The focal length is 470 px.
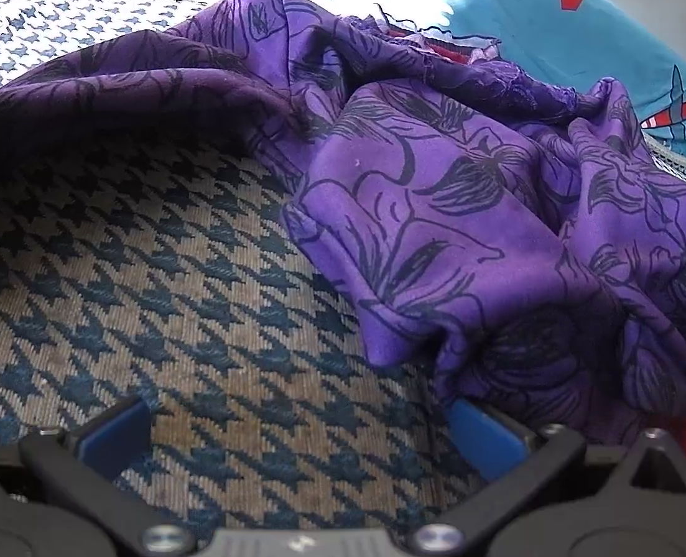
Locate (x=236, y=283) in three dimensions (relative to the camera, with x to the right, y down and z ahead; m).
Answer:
(-0.046, 0.002, 0.197)

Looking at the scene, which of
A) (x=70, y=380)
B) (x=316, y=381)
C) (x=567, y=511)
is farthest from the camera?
(x=316, y=381)

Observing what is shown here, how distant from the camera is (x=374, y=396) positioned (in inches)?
7.19

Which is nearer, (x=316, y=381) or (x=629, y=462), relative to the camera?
(x=629, y=462)

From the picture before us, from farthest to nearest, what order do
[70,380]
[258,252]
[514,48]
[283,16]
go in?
[514,48], [283,16], [258,252], [70,380]

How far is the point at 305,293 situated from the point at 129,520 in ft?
0.492

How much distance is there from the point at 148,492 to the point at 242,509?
32mm

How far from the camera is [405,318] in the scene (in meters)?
0.145

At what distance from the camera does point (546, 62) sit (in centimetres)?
51.4

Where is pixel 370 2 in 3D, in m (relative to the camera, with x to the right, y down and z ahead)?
(0.035, -0.295, 0.435)

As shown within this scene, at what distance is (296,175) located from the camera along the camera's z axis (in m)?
0.245

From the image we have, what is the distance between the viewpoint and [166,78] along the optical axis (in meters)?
0.191

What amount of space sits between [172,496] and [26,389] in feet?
0.214

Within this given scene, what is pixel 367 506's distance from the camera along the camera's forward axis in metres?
0.150

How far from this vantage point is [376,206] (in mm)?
173

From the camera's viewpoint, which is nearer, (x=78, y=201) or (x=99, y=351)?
(x=99, y=351)

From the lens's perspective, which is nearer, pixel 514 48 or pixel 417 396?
pixel 417 396

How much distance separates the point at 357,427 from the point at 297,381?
29 mm

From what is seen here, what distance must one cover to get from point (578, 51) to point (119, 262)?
1.999 ft

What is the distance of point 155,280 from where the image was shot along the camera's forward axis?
0.183 m

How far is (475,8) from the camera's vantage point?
0.458 meters

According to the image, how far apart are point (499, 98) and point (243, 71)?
0.187 metres

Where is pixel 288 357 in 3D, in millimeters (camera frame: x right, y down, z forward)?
(-22, 31, 182)
